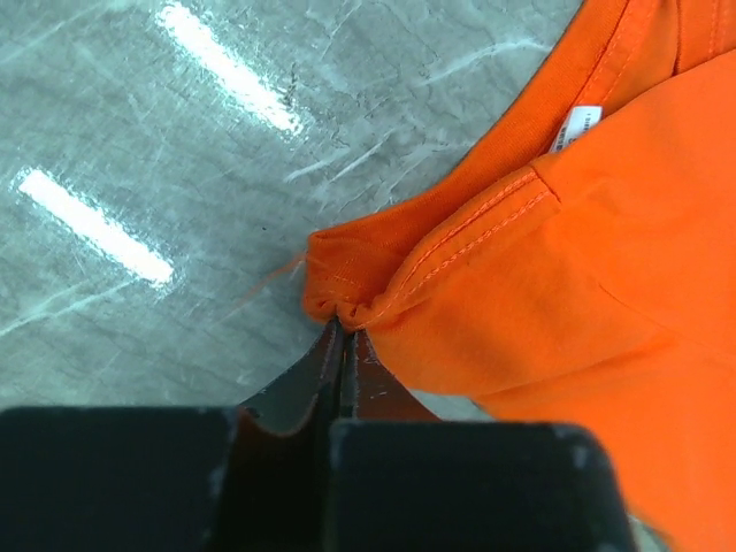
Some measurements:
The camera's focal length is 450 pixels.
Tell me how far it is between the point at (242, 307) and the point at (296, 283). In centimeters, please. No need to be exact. 2 cm
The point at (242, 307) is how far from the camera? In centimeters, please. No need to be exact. 15 cm
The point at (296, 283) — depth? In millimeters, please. 158 mm
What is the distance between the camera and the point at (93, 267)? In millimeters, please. 139 mm
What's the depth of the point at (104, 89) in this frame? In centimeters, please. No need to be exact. 13 cm
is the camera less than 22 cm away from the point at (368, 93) Yes
